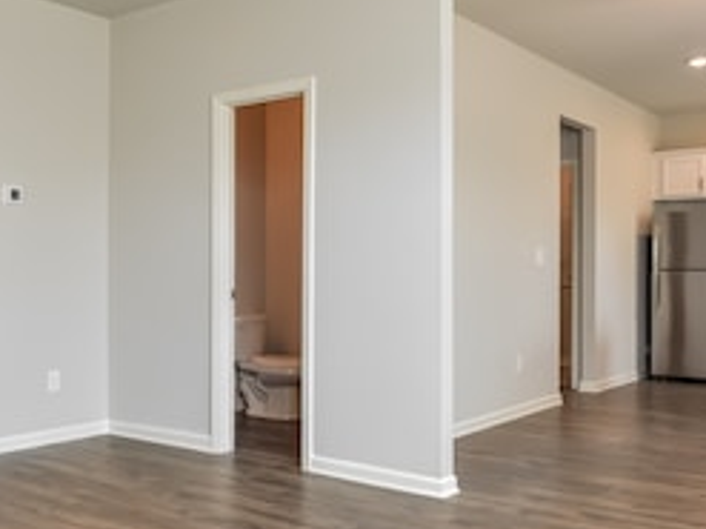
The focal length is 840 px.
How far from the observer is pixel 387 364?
4.16 m

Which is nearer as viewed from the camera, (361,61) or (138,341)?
(361,61)

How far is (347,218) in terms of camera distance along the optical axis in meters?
4.31

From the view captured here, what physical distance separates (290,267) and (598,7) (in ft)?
9.59

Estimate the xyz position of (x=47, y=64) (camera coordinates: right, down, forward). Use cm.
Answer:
(-187, -122, 493)

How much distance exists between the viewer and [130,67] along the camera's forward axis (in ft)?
17.0

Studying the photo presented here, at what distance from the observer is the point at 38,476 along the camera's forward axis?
13.5 ft

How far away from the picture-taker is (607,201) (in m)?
7.73

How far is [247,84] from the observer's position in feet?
15.3

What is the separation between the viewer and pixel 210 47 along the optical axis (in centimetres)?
480

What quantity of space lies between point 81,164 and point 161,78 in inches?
29.3

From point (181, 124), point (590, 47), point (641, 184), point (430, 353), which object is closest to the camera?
point (430, 353)

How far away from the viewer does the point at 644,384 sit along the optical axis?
8.05 meters

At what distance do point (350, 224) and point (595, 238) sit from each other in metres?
3.81

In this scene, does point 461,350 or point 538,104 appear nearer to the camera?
point 461,350

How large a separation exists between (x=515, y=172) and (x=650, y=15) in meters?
1.33

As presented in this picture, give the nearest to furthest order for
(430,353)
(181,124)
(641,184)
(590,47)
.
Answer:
(430,353) → (181,124) → (590,47) → (641,184)

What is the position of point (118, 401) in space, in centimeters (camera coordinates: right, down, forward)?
(-151, 88, 522)

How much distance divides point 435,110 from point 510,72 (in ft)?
7.57

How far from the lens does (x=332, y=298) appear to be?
4348 mm

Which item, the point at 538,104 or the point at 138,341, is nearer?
the point at 138,341

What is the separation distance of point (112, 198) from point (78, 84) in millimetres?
746

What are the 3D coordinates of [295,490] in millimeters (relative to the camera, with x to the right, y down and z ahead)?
(-292, 1095, 4051)
